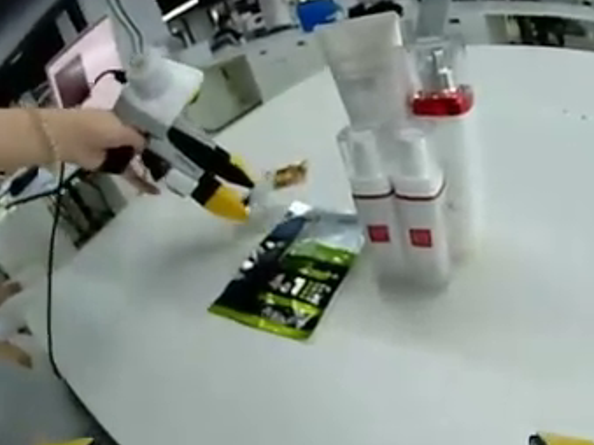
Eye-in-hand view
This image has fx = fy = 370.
What distance separates the red-capped pump bottle located at <440, 120> from the spot at pixel <414, 235>?
=> The distance is about 7.7 centimeters.
What distance separates the tube located at <372, 60> from the spot at pixel <398, 49>?
=> The distance is about 2.0 centimeters.
What distance separates the spot at pixel <247, 25> from the spot at pixel <521, 379>?
=> The distance is about 549.0 centimeters.
What distance separates the spot at pixel <120, 153> from the spot at pixel <330, 127>?
=> The distance is about 36.3 centimeters.
What's the z-distance of the red-capped pump bottle located at <440, 120> from the camera?
=> Close to 21.7 centimeters.
What's the camera depth reading for the tube located at <372, 60>?
=> About 22.9 centimeters from the camera.
For this image, determine the depth of the spot at pixel <120, 153>.
=> Estimated at 36.1 centimeters.
Tell me how far into the scene the spot at pixel <247, 25> sits, measured from the camera.
=> Looks like 474.5 centimeters.
